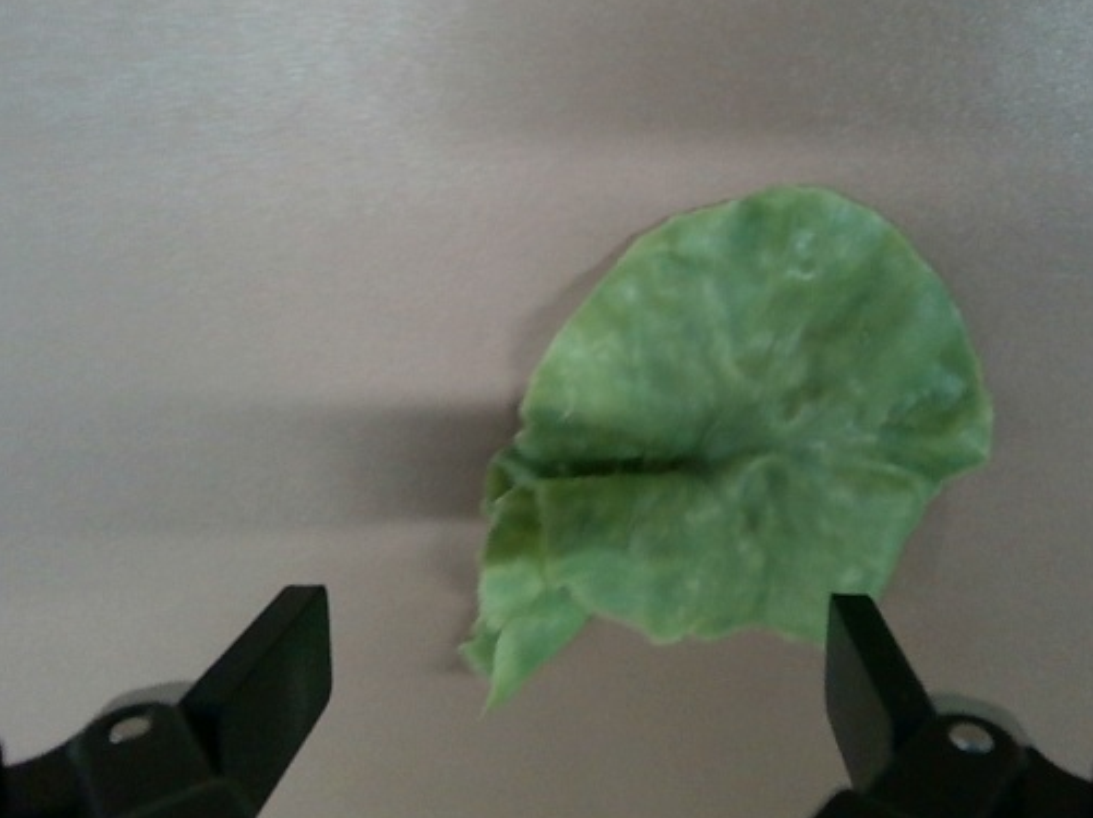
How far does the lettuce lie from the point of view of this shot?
I'd estimate 21 cm.
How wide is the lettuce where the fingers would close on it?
roughly 12 cm
